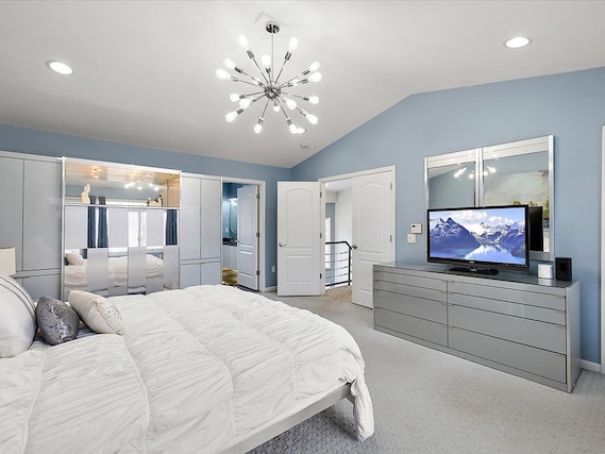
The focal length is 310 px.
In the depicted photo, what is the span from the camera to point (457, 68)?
10.1 ft

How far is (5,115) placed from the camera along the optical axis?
143 inches

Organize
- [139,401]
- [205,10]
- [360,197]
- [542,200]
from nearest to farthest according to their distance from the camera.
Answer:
[139,401] → [205,10] → [542,200] → [360,197]

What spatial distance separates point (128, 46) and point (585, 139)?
4.18 m

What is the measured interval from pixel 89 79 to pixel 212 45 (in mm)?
1335

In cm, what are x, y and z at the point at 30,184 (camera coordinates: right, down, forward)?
(-298, -47, 357)

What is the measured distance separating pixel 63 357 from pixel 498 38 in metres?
3.57

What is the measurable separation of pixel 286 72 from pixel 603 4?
2541mm

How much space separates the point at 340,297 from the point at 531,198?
3289 millimetres

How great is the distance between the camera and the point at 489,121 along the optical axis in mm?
3356

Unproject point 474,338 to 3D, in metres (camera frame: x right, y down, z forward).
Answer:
(1.64, 1.06, 2.87)

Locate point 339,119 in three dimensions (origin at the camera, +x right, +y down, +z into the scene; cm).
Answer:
(56, -158, 457)

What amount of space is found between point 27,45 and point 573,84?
4.83 metres

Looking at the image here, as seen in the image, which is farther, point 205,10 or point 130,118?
point 130,118

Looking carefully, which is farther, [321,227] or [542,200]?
[321,227]

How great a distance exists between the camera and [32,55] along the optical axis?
2.85 metres

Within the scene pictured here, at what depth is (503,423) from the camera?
197cm

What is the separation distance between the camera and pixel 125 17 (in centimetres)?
252

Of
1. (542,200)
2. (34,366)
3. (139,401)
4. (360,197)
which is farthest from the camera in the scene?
(360,197)

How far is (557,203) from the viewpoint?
2.87 meters

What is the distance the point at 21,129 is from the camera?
3861 millimetres

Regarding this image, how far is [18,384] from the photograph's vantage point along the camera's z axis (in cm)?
128

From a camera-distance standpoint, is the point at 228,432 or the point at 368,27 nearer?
the point at 228,432
